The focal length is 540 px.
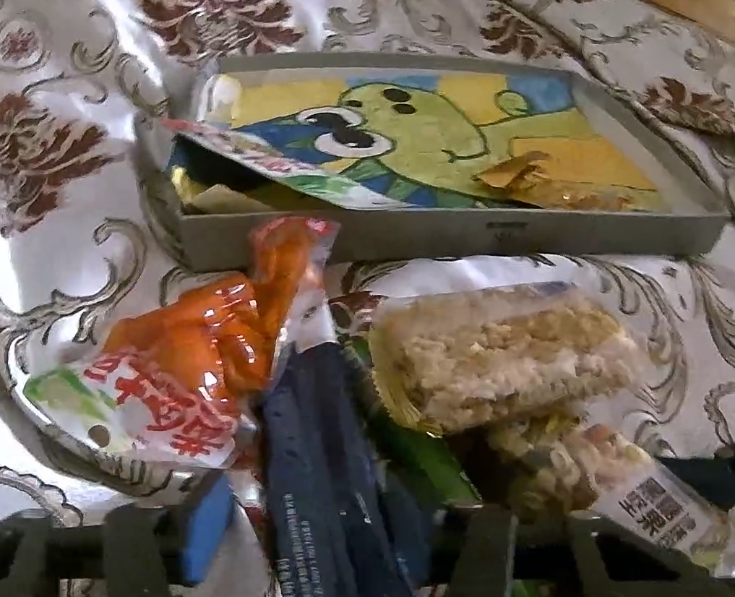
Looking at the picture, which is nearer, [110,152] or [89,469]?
[89,469]

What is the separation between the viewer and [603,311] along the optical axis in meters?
0.21

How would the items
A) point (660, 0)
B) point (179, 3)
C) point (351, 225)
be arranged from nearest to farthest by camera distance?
point (351, 225) → point (179, 3) → point (660, 0)

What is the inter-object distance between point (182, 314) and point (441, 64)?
0.39 m

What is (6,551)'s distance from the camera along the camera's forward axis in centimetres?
6.8

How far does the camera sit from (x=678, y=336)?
0.26 metres

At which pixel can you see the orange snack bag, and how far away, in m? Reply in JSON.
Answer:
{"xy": [202, 368], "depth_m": 0.182}

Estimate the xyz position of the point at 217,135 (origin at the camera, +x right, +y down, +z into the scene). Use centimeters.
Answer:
(-8.7, -9.9, 30.4)

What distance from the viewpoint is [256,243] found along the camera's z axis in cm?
24.5

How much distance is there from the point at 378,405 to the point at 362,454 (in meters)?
0.02

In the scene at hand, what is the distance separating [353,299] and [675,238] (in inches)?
8.50

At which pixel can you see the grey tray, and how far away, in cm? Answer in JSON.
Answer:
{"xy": [448, 230], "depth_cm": 27.2}

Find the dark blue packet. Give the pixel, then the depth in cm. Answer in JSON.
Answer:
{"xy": [322, 491], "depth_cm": 16.5}

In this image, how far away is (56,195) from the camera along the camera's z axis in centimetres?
26.3

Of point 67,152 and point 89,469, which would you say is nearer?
point 89,469

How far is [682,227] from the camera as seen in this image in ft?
0.98

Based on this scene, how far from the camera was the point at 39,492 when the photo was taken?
0.14 m

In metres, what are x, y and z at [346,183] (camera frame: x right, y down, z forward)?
(-0.010, -0.061, 0.284)

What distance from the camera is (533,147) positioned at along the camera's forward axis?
40.7 cm

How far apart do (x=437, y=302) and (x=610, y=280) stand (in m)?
0.12
